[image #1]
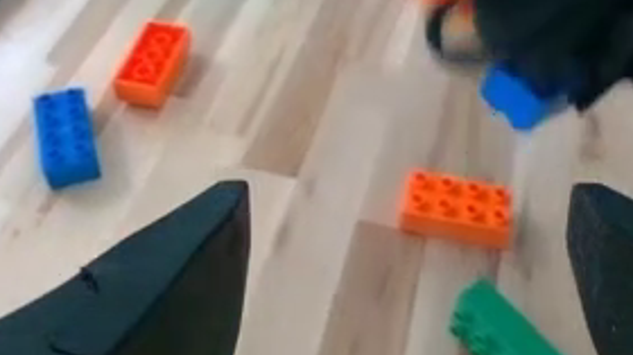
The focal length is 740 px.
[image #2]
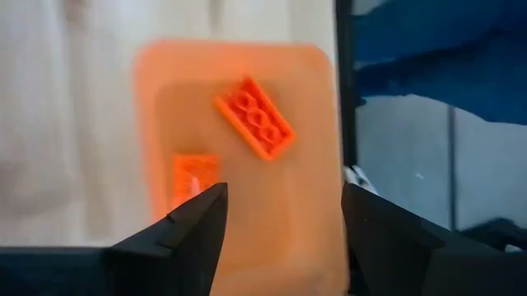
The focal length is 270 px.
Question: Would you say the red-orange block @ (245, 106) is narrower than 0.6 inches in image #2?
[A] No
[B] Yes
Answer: A

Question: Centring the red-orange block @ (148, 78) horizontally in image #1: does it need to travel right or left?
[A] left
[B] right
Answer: B

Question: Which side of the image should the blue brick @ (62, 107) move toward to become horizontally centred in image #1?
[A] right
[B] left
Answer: A

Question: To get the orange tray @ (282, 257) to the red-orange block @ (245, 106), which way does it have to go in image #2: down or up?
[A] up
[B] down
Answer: A

